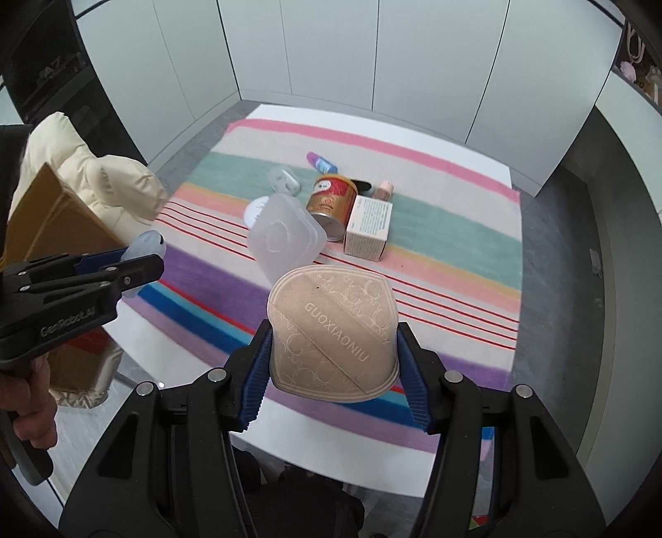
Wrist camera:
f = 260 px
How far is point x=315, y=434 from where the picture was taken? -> About 21.6 cm.
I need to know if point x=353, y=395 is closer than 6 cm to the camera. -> No.
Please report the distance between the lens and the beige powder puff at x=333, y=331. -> About 10.7 cm.
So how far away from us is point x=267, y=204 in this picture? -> About 27.1 cm.
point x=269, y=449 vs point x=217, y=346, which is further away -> Point x=217, y=346.
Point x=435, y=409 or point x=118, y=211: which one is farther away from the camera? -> Point x=118, y=211.
